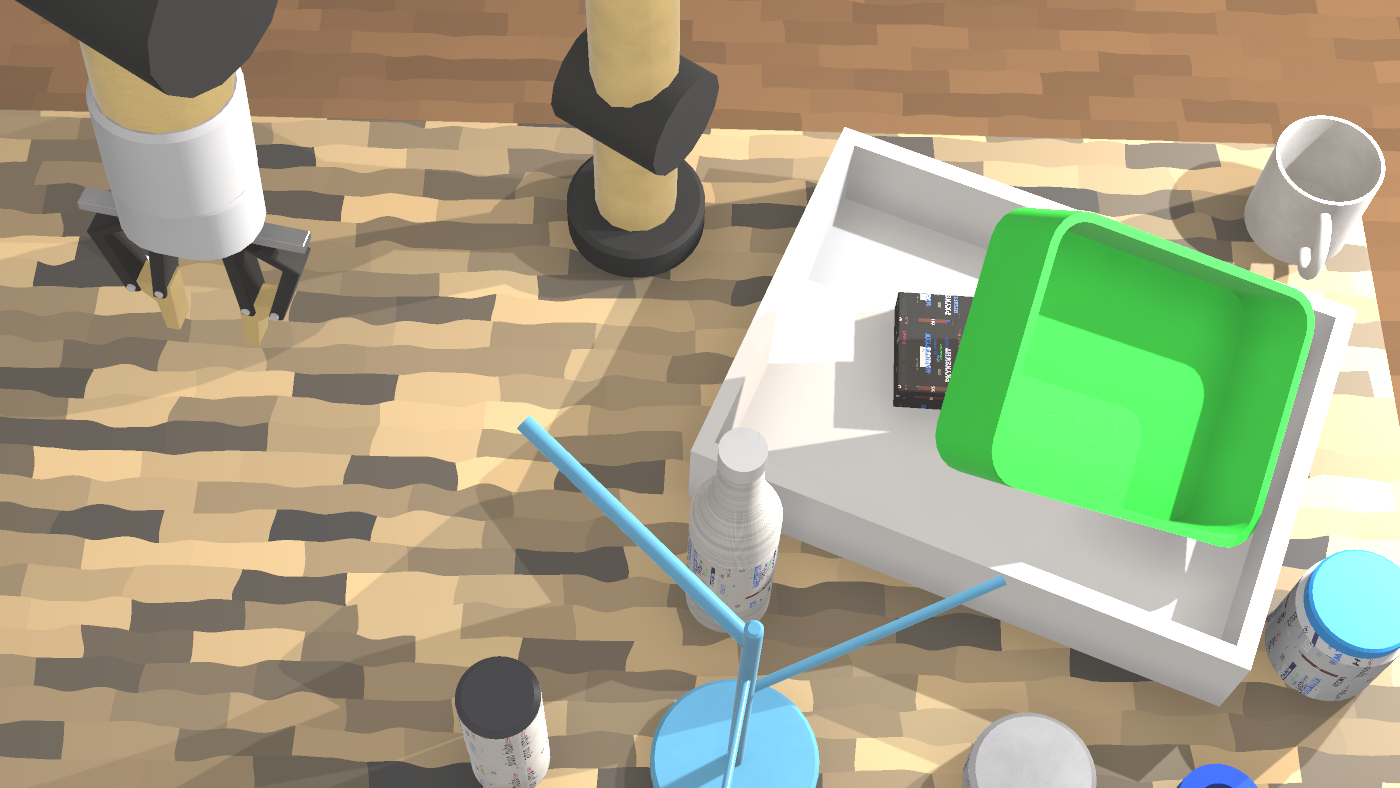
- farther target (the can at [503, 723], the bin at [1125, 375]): The bin
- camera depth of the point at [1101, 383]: 1.3 m
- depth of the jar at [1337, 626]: 1.2 m
